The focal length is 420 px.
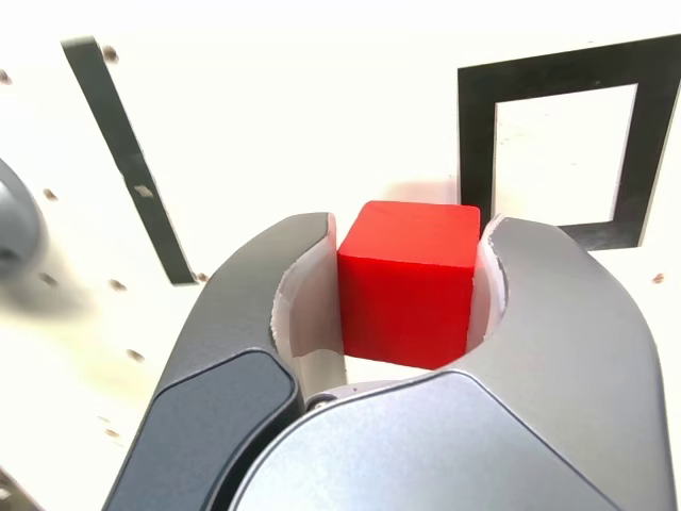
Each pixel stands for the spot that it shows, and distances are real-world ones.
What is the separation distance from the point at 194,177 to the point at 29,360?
0.783ft

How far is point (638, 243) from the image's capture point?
0.749 feet

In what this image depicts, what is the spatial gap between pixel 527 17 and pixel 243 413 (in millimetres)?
198

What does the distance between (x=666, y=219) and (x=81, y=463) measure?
1.732 feet

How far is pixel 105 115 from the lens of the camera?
0.728 ft

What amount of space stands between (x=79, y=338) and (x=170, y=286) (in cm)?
10.2

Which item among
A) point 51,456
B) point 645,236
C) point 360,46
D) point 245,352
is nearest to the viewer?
point 245,352

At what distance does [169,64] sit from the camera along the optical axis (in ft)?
0.67

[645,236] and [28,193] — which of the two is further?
[28,193]

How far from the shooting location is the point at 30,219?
0.26 m

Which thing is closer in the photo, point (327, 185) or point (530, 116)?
point (530, 116)

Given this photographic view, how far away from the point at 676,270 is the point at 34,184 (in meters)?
0.38

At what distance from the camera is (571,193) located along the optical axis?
217 mm

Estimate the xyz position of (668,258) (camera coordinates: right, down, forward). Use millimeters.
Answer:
(186, 1, 231)

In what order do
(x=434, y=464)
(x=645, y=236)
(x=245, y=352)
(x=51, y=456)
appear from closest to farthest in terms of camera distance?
(x=434, y=464)
(x=245, y=352)
(x=645, y=236)
(x=51, y=456)

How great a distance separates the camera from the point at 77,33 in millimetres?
202

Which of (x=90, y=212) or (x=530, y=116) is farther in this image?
(x=90, y=212)

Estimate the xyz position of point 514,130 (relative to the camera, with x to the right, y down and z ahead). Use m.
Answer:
(0.088, -0.062, 0.204)

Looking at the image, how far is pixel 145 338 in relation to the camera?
1.014 ft

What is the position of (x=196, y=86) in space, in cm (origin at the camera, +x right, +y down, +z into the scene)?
(-7.1, -8.6, 20.9)

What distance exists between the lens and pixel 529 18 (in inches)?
7.06

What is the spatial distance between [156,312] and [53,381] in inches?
5.59

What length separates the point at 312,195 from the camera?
234 millimetres
